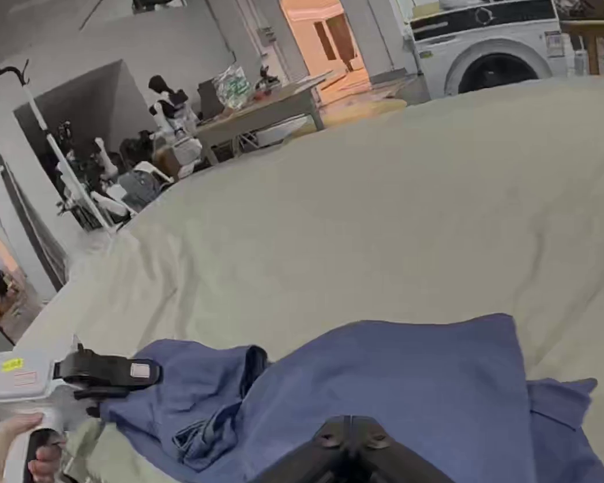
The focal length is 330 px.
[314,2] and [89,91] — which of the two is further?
[314,2]

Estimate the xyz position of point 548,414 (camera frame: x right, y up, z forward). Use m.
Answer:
(0.140, -0.098, 0.133)

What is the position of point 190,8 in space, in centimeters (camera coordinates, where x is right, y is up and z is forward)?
(-219.8, 433.7, 499.8)

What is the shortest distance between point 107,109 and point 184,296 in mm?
5741

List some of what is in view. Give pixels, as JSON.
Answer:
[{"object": "shirt", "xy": [394, 383]}]

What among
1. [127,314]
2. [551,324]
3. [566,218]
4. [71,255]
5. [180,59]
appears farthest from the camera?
[180,59]

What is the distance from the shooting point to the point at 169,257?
2.156ft

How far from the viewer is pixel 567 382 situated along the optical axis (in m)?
0.146

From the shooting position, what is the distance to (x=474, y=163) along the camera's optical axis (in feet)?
1.475

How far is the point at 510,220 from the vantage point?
1.006 feet

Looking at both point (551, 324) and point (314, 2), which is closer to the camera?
point (551, 324)

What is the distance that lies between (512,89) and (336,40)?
19.293ft

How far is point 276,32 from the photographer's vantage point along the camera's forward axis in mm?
5593

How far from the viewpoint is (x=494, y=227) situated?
1.016 ft

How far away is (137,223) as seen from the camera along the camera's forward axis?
1.134 metres

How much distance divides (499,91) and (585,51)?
586 millimetres

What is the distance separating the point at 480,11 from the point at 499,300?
4.060 ft

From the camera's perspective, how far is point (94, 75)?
13.094ft
